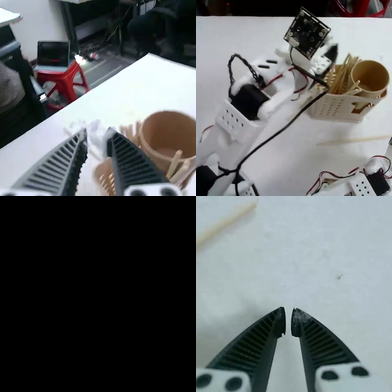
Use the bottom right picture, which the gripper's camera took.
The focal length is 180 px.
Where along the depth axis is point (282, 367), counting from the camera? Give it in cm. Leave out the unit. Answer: 16.7
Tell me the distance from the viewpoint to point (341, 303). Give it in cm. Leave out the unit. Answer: 18.7
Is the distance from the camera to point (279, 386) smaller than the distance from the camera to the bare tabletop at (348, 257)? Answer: Yes
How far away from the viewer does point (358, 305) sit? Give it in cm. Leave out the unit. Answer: 19.2
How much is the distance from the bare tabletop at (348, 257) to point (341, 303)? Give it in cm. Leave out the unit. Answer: 5.1
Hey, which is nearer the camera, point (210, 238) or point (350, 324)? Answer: point (210, 238)
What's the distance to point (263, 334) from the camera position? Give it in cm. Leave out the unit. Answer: 10.7
